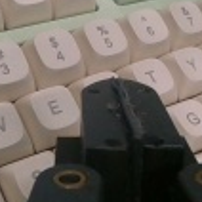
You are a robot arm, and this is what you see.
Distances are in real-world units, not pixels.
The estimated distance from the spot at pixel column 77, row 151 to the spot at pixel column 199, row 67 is 8 cm.
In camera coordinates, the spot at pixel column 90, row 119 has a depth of 9 cm.
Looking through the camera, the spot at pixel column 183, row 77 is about 15 cm away.
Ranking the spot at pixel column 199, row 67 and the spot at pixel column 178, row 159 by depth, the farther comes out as the spot at pixel column 199, row 67.
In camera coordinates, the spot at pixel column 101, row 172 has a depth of 8 cm.
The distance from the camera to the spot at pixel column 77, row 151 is 9 cm.
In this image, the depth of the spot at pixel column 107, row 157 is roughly 8 cm.
